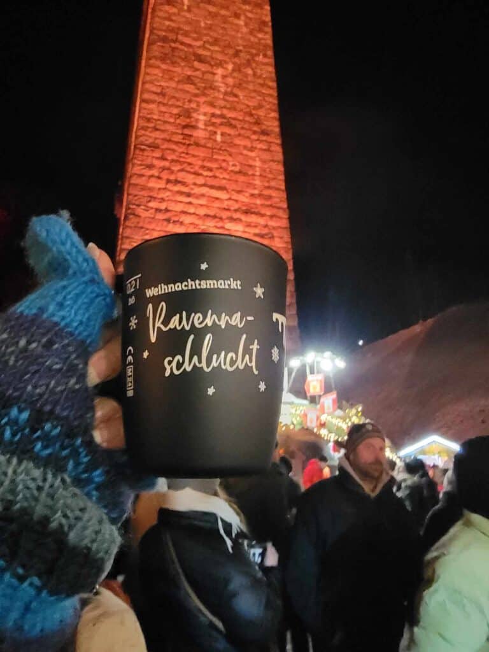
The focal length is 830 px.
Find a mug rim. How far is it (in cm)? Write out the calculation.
Location: (206, 233)
Edge pixels: (129, 249), (284, 258)
Apparent span = √((284 - 129)² + (258 - 249)²) = 155 px
True span ≈ 6.8 cm
Distance from the camera = focal length · true span / apparent span = 830 · 6.8 / 155 = 36.4 cm
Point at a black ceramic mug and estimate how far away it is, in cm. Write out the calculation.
Location: (202, 354)
Edge pixels: (200, 476), (206, 233)
Apparent span = √((206 - 200)² + (476 - 233)²) = 243 px
True span ≈ 10.6 cm
Distance from the camera = focal length · true span / apparent span = 830 · 10.6 / 243 = 36.2 cm
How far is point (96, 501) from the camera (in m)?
0.371
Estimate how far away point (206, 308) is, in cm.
35.8
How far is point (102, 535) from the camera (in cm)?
36.3
